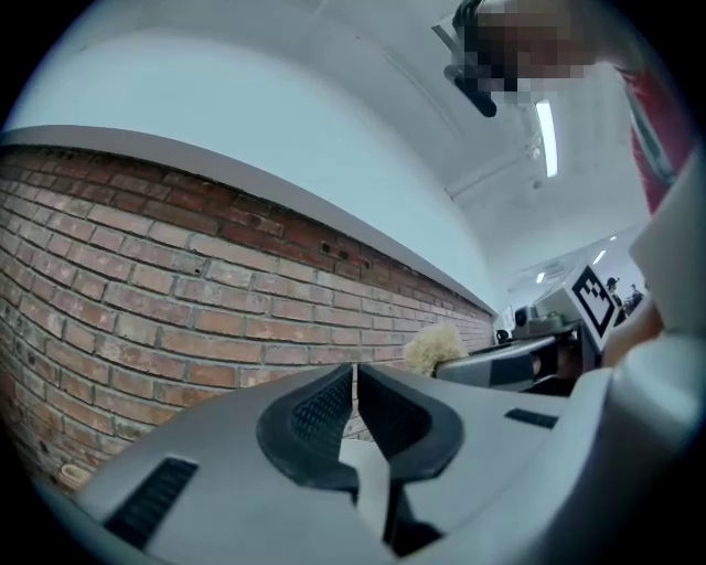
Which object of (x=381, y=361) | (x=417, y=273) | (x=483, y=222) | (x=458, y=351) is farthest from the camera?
(x=483, y=222)

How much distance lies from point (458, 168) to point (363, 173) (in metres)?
2.240

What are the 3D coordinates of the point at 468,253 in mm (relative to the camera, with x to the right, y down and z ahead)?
(1217, -311, 1547)

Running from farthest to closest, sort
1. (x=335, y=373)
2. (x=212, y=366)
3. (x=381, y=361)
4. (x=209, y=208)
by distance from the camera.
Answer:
(x=381, y=361), (x=209, y=208), (x=212, y=366), (x=335, y=373)

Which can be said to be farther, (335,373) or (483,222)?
(483,222)

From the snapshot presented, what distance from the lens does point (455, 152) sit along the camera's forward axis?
5.489 feet

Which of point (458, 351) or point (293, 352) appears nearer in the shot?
point (458, 351)

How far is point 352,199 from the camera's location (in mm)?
530

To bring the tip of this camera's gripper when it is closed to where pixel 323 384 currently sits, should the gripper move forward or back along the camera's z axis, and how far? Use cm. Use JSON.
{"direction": "back", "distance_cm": 3.1}

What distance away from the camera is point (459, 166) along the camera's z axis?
6.029 feet

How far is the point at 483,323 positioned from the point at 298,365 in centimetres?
248.8

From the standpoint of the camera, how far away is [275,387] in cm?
7.0

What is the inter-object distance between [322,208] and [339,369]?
0.485 meters

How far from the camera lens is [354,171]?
60.1 cm

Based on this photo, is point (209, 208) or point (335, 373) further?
point (209, 208)

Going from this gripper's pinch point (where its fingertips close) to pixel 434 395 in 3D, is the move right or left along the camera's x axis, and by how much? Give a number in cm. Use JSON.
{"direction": "right", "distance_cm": 2.6}

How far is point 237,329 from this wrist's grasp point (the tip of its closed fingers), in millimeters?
377

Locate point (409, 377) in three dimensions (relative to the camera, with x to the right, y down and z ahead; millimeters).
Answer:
(31, 52, 80)

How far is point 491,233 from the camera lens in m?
2.856

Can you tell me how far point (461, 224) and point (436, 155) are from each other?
989 mm

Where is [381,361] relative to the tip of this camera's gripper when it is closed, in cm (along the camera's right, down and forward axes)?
(10.0, 25.1, 49.3)

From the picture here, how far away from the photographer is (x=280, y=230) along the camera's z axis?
1.616 feet

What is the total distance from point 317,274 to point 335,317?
0.154 metres

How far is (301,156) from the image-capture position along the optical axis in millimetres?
441

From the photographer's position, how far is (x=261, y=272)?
16.77 inches

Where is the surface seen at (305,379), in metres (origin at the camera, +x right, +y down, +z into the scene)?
(-0.027, 0.054, 0.084)

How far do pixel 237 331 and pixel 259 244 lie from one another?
248 millimetres
